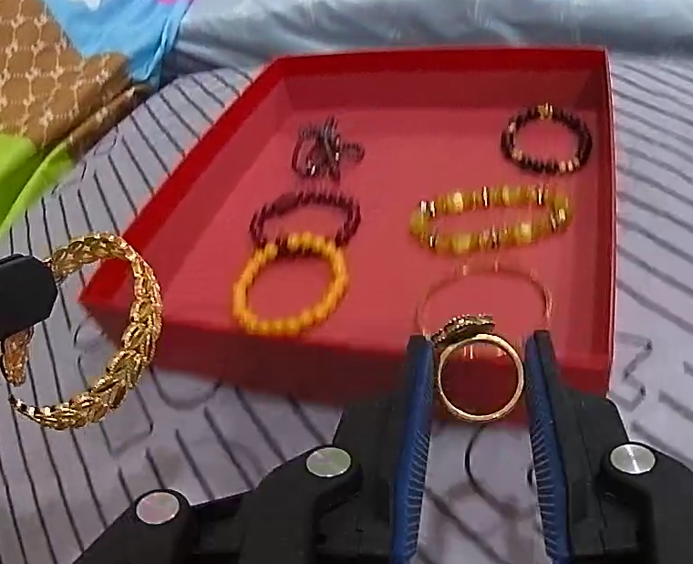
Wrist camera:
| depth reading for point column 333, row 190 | 349 mm |
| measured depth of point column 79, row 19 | 548 mm |
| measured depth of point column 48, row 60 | 528 mm |
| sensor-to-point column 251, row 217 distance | 349 mm |
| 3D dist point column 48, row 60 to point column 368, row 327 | 502 mm |
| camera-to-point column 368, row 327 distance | 268 mm |
